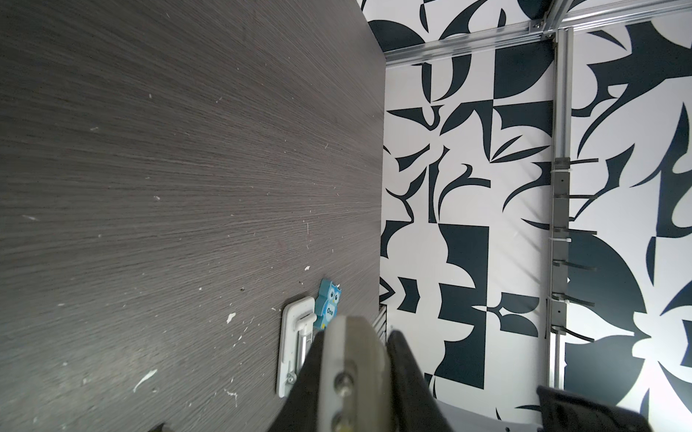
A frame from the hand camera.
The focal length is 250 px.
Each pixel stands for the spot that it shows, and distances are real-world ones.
The vector from point x=349, y=400 to point x=616, y=89 has a length of 854 mm.
The distance between the lens and point x=506, y=178 is 639 mm.
From where the picture was taken, point x=164, y=242 is about 203 mm away.
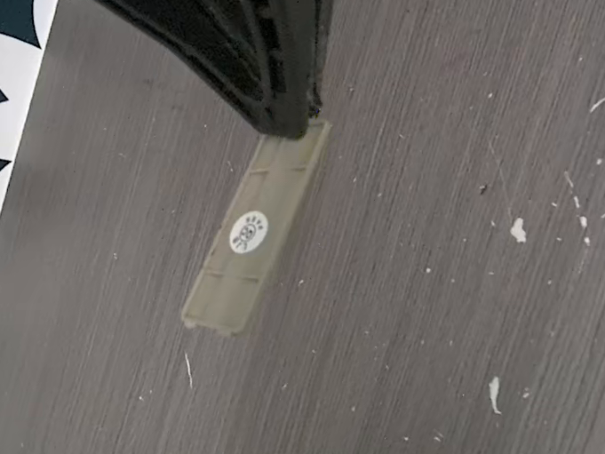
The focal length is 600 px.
The vector from point x=393, y=434 to point x=465, y=212 has a length of 118 mm.
The distance between the lens and point x=391, y=20 is 363 mm.
From where the picture was taken, point x=393, y=434 is about 333 mm away.
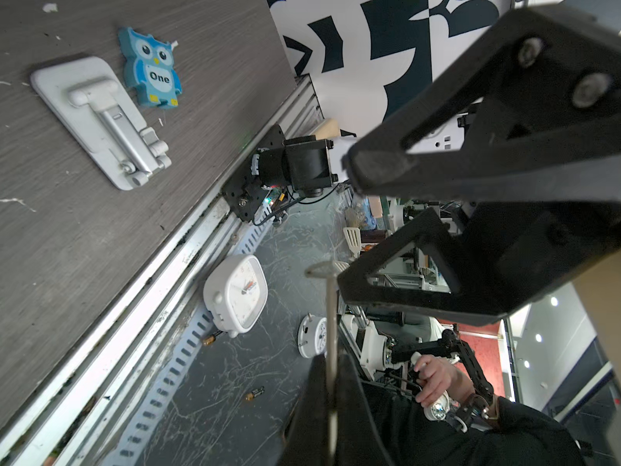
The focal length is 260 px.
The vector from point x=162, y=311 to point x=370, y=370 has a length of 814 mm.
The distance between the lens and point x=370, y=370 is 937 mm.
From where the picture was taken, point x=162, y=311 is about 330 mm away.
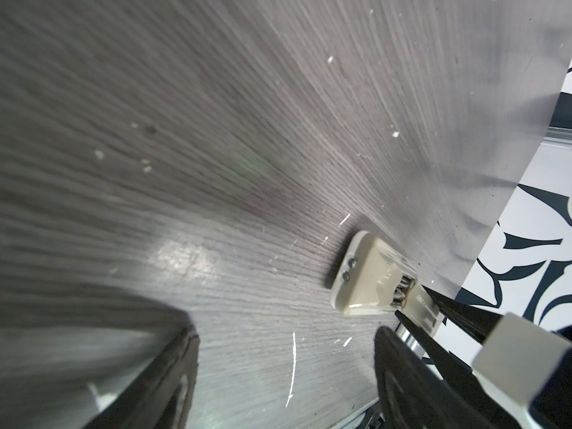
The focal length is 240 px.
The vector from point x=310, y=66 to point x=264, y=48 has a length of 21 mm.
The distance between the lens and point x=533, y=89 is 344 mm.
From where the picture was taken, point x=217, y=185 is about 82 mm away.
